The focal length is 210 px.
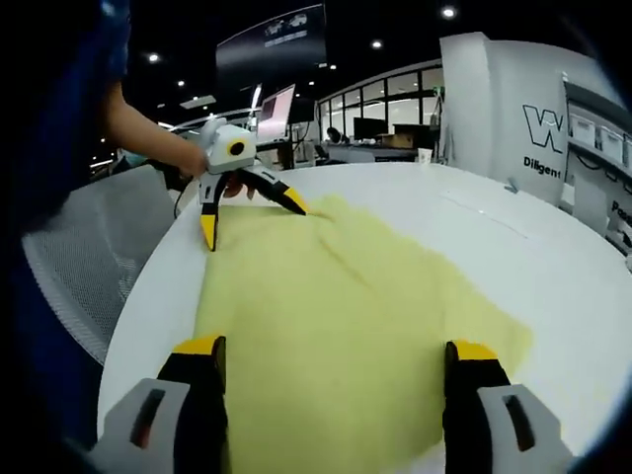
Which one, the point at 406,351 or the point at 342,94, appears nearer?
the point at 406,351

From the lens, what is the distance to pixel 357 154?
238.8 centimetres

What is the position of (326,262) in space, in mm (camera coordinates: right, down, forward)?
(-3, 14, 206)

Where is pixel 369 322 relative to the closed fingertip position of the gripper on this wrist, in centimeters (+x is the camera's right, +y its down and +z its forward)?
(1.7, -0.3, 1.1)

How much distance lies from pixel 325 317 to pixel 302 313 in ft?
0.056

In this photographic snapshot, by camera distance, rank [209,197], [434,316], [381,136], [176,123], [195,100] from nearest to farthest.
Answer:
[434,316], [209,197], [381,136], [195,100], [176,123]

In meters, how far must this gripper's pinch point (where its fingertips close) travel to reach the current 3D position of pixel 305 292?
0.054

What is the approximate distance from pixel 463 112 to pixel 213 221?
2806mm

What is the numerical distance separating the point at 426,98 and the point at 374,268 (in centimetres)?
414.4

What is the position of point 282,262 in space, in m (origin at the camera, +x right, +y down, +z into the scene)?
(-0.046, 0.015, 0.206)

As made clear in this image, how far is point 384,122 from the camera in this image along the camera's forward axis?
109.26 inches

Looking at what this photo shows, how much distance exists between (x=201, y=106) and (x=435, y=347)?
6.661 meters

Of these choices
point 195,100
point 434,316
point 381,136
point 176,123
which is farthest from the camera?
point 176,123

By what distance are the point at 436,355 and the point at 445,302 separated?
0.174 ft

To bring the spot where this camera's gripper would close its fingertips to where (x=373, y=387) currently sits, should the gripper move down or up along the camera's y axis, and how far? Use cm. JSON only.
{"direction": "down", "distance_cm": 2.3}

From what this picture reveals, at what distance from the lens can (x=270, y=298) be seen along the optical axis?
6.33 inches

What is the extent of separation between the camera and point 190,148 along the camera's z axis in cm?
28.0

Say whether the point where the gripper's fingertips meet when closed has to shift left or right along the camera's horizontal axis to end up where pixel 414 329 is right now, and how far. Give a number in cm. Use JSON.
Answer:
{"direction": "right", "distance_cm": 4.8}

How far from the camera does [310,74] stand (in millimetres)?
3719

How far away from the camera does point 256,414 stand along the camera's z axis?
77 millimetres

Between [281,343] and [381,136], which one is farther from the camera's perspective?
[381,136]

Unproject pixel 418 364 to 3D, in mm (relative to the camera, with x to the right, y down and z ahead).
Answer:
(54, 71, 104)

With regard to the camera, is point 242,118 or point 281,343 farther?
point 242,118

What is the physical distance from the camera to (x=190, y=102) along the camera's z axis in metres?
3.536

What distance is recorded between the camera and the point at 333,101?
5.211 m

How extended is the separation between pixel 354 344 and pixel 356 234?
154 mm

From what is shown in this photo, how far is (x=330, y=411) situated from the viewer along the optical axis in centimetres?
8.2
